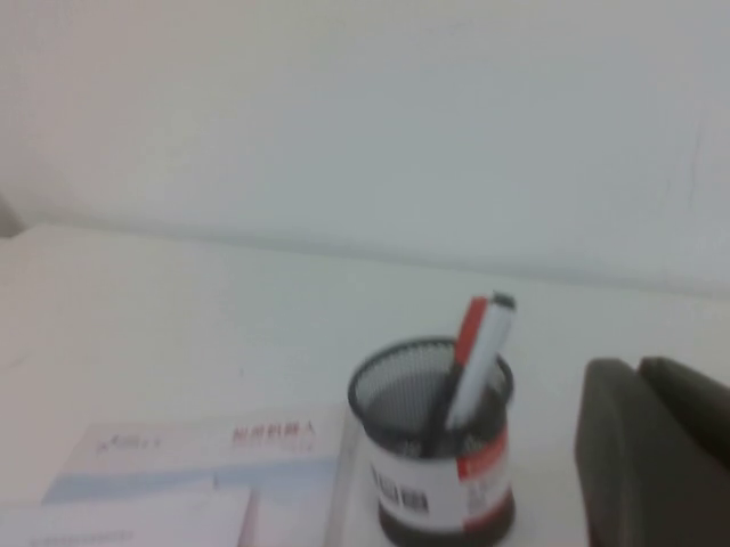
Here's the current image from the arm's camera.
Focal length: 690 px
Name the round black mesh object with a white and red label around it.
a pen holder

What's the z-distance of point (505, 237) from the camera? Report lengths in cm. A rough figure will do.
67

From the pen holder @ (434, 466), how far is point (511, 74)? Report lengths in cm. A rough figure will do.
36

Of point (511, 74) and the pen holder @ (434, 466), which is a longer way from the camera?
point (511, 74)

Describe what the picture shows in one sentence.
A black mesh pen holder with a red-ended pen and a whitish pen in it stands on a white surface beside some printed papers, with part of a dark gripper at the right edge.

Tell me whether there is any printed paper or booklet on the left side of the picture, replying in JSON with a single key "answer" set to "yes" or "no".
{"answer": "yes"}

